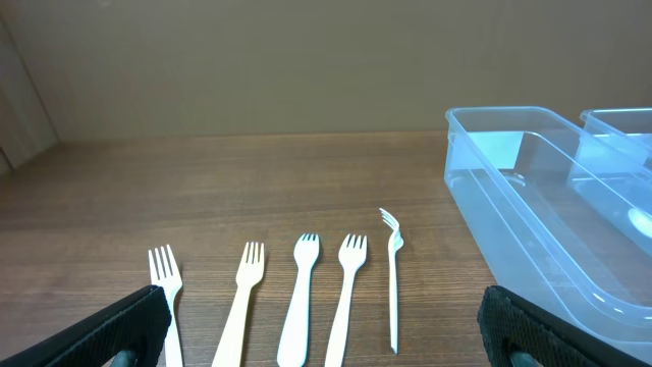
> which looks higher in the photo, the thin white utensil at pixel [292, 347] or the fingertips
the fingertips
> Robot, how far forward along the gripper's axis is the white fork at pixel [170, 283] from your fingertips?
about 174 mm
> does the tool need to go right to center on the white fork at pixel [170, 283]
no
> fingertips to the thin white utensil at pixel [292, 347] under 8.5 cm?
no
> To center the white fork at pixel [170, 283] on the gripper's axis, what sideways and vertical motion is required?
left 151 mm and down 156 mm
